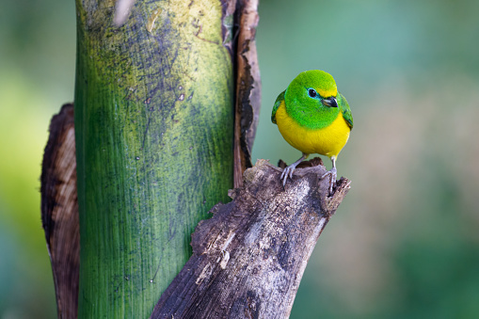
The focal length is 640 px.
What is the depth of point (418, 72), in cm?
54.3
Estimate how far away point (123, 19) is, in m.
0.31
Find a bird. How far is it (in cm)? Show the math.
Location: (313, 119)
Edges: (308, 71), (329, 193)
Size in pixels = √((329 - 308)² + (193 - 71)²) = 124 px
Real size ≈ 7.8 cm
Distance from the camera = focal length × real size / size in pixels = 640 × 7.8 / 124 = 40.3 cm
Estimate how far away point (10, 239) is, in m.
0.48
